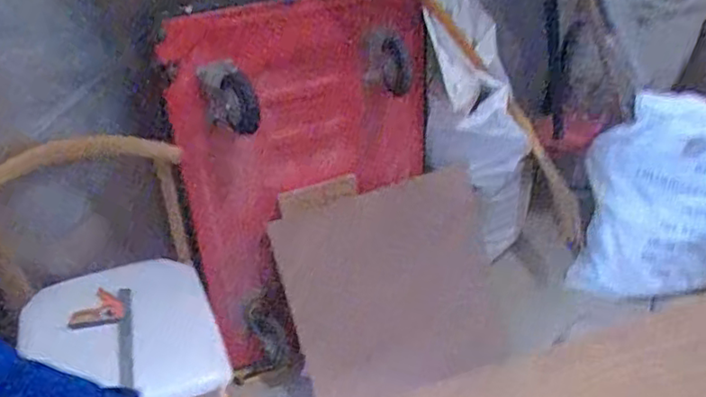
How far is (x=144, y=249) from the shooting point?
54.25 inches

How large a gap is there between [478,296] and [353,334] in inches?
15.11

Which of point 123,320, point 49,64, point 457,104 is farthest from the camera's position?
point 457,104

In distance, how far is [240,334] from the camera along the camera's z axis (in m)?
1.559

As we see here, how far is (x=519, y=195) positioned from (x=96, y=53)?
44.58 inches

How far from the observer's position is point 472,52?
1.548 metres

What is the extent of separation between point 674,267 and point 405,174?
0.776 m

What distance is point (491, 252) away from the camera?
1.823m

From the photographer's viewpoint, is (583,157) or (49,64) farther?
(583,157)

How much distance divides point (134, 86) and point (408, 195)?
2.557ft

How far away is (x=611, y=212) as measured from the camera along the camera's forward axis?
5.869 feet

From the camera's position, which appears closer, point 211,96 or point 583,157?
point 211,96

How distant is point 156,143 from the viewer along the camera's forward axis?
123.0 cm

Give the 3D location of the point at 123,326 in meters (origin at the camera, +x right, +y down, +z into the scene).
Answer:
(-0.468, 0.261, 1.266)

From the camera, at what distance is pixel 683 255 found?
1730mm

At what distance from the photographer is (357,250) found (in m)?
1.828

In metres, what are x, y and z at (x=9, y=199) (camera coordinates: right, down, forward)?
(-0.674, 0.002, 1.220)

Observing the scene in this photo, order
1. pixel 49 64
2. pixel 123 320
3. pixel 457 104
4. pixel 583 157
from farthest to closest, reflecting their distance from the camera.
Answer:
pixel 583 157
pixel 457 104
pixel 123 320
pixel 49 64

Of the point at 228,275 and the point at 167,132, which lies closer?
the point at 167,132

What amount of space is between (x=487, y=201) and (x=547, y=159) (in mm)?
196

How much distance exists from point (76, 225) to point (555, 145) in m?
1.210

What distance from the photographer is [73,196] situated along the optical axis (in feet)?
4.154

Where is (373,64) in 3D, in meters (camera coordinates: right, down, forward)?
(0.045, -0.304, 1.459)
